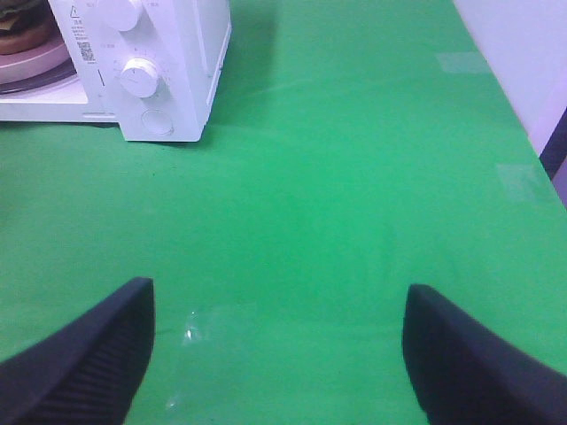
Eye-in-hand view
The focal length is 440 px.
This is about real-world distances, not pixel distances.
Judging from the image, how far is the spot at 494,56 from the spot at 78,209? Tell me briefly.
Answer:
I'd say 598 mm.
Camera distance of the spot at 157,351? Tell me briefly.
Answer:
About 377 mm from the camera.
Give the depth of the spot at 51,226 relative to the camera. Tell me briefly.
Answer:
It's roughly 466 mm from the lens.
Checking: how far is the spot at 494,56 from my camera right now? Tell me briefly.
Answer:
653 mm or so.
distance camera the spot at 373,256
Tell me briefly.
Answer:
437 mm from the camera.
